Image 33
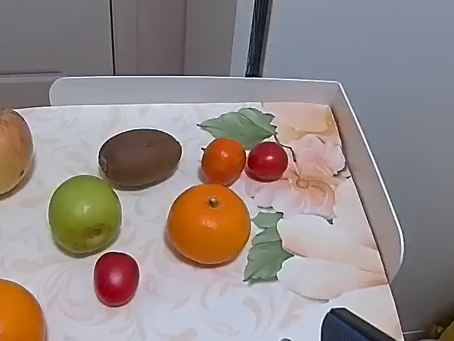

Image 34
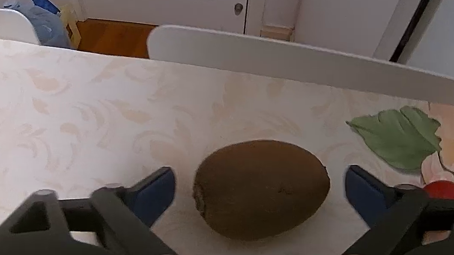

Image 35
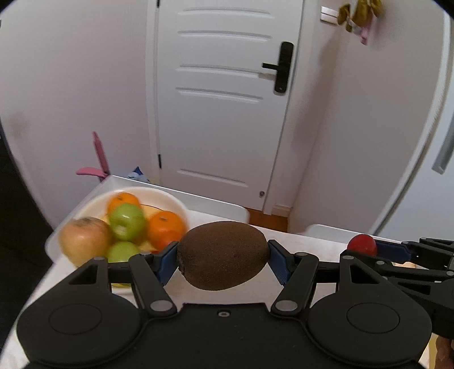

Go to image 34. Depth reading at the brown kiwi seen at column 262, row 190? 13.8 cm.
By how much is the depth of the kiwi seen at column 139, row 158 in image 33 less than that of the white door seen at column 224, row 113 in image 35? 73.2 cm.
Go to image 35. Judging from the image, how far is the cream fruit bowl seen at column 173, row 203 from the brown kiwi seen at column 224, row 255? 24.3 cm.
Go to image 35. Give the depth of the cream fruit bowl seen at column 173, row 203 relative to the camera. 34.7 cm.
